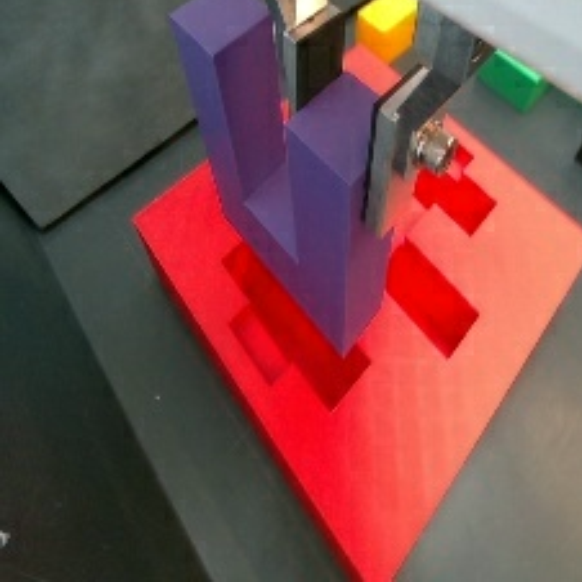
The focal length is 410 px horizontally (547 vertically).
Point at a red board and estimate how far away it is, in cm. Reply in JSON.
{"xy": [374, 439], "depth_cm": 21.7}
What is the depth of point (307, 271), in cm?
18.3
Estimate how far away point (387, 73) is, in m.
0.351
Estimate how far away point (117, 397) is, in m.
0.277
